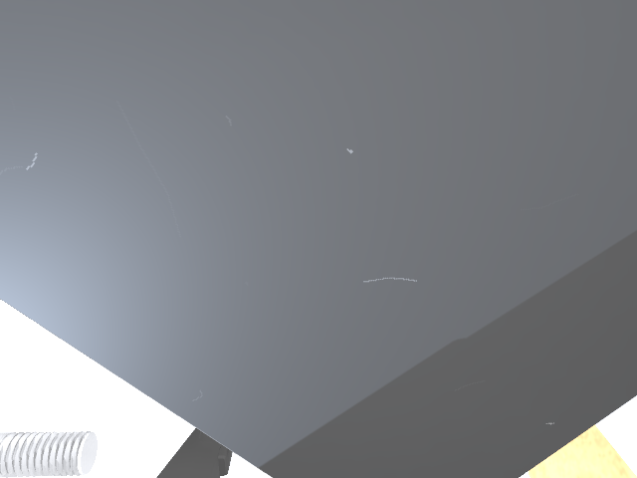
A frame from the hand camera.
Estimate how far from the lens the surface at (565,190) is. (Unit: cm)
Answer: The depth is 4.2 centimeters.
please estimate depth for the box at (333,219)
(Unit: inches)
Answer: Its depth is about 1.7 inches.
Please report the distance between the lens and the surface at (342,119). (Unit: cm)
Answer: It's roughly 3.9 centimeters from the lens.
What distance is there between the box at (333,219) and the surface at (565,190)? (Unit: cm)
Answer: Looks like 2.1 centimeters.
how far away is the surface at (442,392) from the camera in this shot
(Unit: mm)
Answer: 50 millimeters from the camera.
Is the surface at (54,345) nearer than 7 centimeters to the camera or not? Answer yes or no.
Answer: No.
